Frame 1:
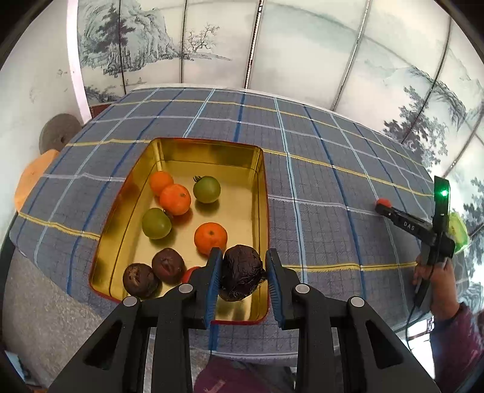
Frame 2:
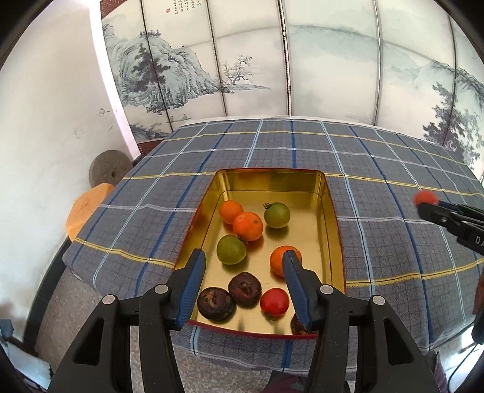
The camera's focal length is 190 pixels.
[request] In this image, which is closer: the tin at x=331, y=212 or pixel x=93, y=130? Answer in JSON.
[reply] {"answer": "tin at x=331, y=212"}
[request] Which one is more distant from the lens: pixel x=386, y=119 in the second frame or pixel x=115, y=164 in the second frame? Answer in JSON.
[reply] {"answer": "pixel x=115, y=164 in the second frame"}
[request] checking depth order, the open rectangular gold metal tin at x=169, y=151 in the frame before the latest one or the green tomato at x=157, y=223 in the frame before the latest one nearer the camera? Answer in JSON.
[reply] {"answer": "green tomato"}
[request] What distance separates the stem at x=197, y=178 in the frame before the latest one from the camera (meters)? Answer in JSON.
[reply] {"answer_m": 0.243}
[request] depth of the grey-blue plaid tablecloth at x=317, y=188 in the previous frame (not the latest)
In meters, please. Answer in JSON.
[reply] {"answer_m": 0.307}
